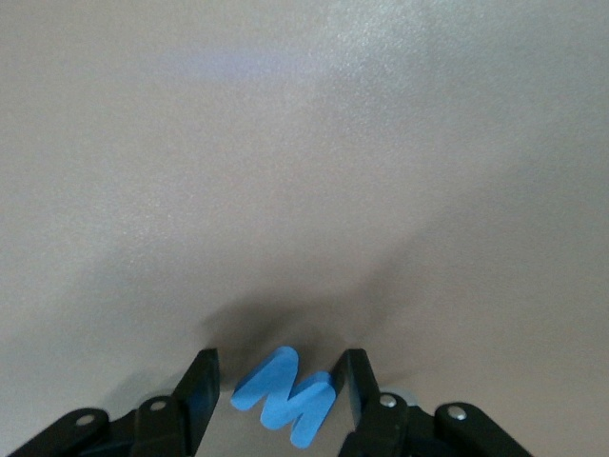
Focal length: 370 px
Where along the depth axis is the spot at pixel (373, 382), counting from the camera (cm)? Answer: 12.5 centimeters.
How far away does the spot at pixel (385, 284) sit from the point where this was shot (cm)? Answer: 14.8 centimeters.
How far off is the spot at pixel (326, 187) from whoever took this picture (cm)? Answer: 14.2 centimeters.
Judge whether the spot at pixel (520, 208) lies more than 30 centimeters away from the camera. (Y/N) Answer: N.
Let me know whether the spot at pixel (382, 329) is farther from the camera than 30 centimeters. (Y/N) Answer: N.
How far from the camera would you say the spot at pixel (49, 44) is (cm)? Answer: 13.5 centimeters.
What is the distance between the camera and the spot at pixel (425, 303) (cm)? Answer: 14.9 centimeters.
